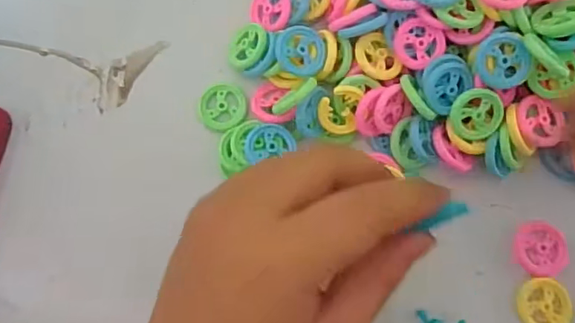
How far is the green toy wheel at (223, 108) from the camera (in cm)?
31.1
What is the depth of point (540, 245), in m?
0.287
